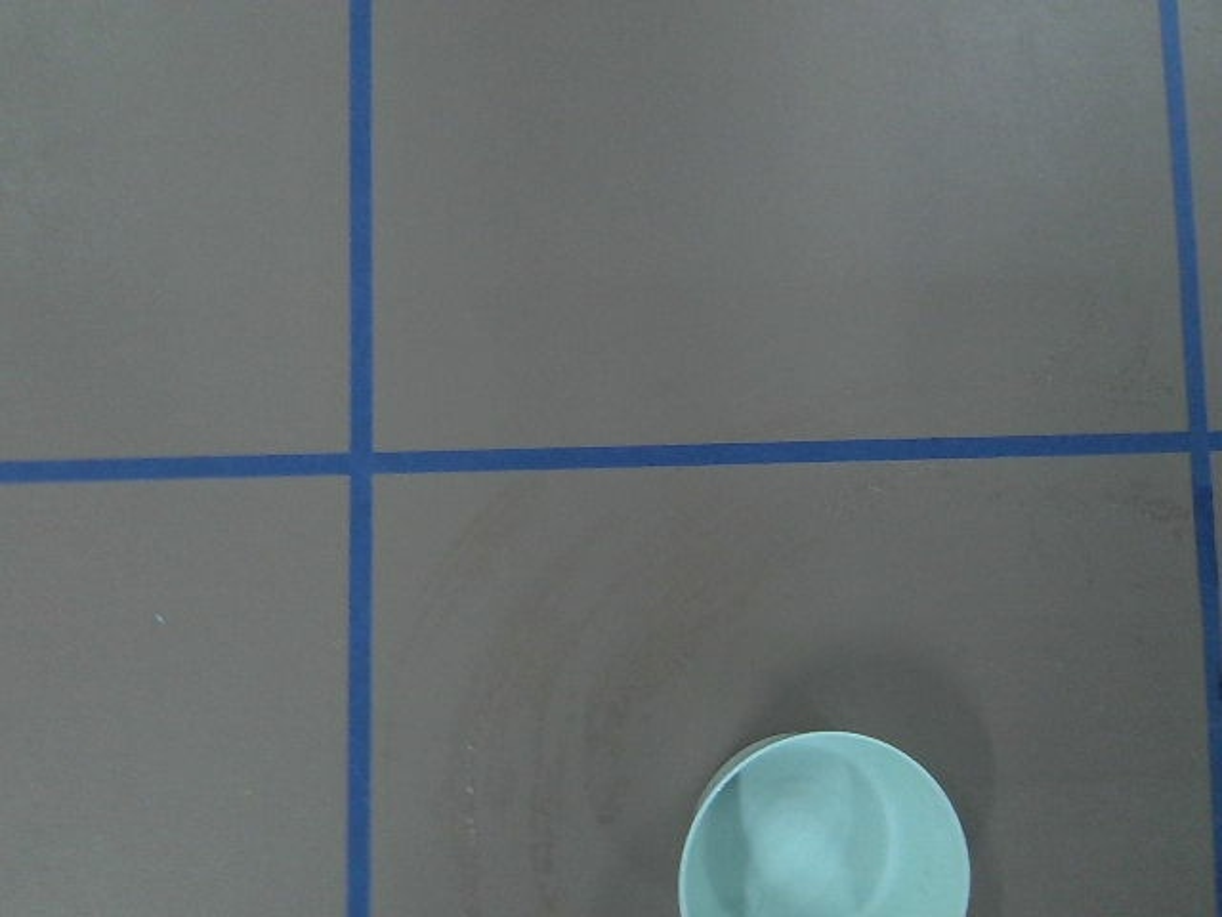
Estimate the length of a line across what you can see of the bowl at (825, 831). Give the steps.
True size ≈ 11.6 cm
Edge pixels: (692, 824), (961, 824)
Size in pixels = 961 − 692 = 269 px
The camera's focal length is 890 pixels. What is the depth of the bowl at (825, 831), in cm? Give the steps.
Depth = focal length × true size / size in pixels = 890 × 11.6 / 269 = 38.4 cm
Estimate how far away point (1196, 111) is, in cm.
44.5
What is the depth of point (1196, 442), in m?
0.433
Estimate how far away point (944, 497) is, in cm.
42.2
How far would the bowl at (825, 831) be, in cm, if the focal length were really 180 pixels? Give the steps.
Depth = focal length × true size / size in pixels = 180 × 11.6 / 269 = 7.8 cm
